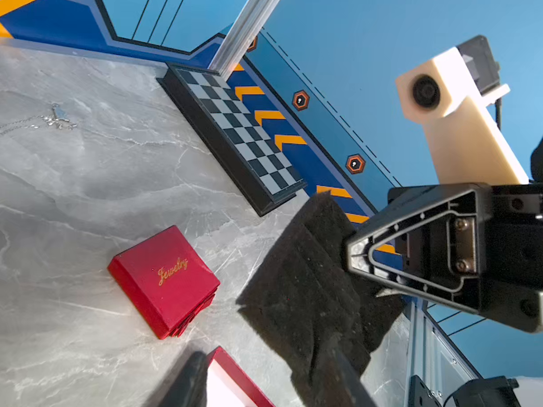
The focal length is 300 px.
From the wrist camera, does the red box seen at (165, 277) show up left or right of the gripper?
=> left
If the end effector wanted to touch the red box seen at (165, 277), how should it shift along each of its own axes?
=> left by 105 mm; down by 122 mm; forward by 177 mm
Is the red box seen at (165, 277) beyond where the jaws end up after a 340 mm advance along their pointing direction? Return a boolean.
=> false
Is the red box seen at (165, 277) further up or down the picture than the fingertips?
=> up
